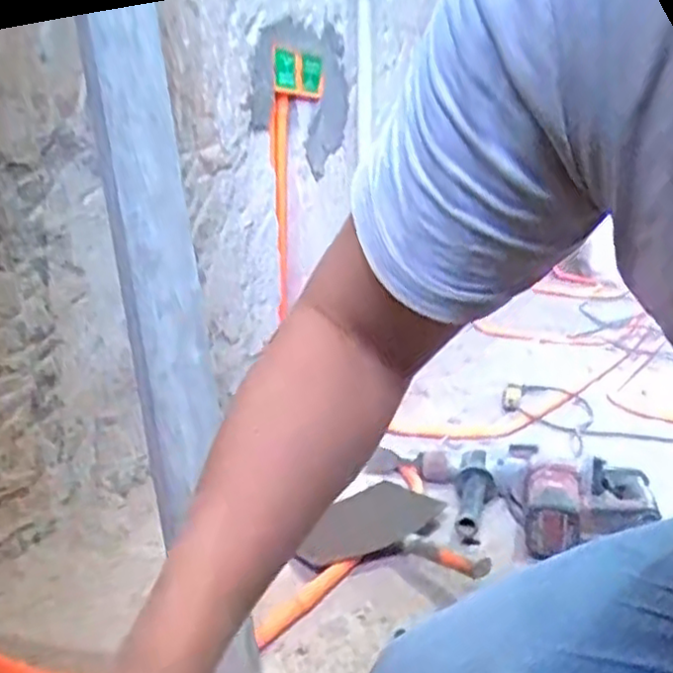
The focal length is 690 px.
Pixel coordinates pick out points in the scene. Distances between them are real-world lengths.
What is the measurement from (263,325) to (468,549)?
0.575 meters

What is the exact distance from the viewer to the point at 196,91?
3.596ft

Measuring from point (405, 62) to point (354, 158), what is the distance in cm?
29.1

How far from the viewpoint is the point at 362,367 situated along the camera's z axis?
38.7 centimetres

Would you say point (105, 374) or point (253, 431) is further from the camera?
point (105, 374)

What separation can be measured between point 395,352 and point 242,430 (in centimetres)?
9.6

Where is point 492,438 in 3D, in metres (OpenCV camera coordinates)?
(0.314, 0.207, 1.392)

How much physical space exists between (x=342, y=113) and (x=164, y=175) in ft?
2.752

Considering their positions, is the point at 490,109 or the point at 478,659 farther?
the point at 478,659

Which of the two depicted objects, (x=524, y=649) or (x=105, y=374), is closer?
(x=524, y=649)

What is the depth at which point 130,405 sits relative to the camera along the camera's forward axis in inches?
42.76

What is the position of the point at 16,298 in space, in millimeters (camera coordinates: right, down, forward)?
(-404, -48, 870)

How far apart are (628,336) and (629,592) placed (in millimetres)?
1821

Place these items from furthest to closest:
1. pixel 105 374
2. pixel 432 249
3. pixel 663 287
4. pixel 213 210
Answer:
pixel 213 210 > pixel 105 374 > pixel 432 249 > pixel 663 287

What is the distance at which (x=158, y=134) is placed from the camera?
710 mm

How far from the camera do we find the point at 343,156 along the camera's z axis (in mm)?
1483

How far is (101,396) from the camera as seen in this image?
1.033m

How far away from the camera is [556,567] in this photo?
442 mm

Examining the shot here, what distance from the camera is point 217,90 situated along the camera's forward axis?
115.0cm

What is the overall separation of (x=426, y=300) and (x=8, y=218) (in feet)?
2.349

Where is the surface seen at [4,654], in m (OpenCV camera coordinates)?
(-0.357, 0.343, 0.743)

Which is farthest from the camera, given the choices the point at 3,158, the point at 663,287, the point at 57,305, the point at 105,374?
the point at 105,374

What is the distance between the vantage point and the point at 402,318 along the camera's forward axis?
389 millimetres
